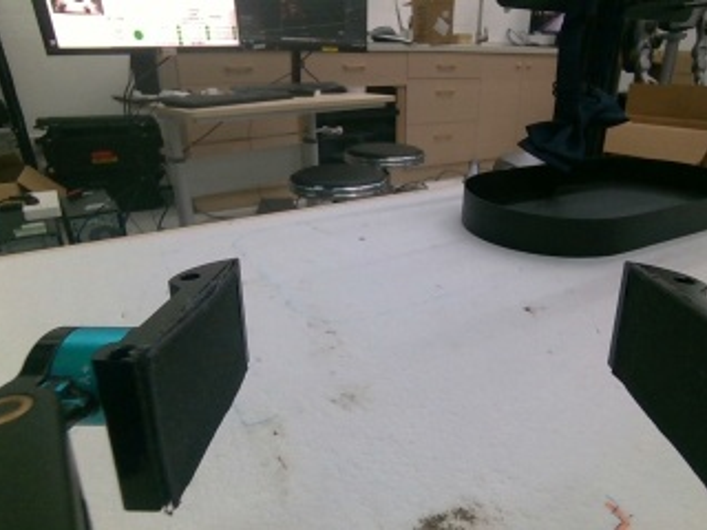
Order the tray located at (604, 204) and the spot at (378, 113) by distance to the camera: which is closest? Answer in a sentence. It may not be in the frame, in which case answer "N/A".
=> It's the tray located at (604, 204).
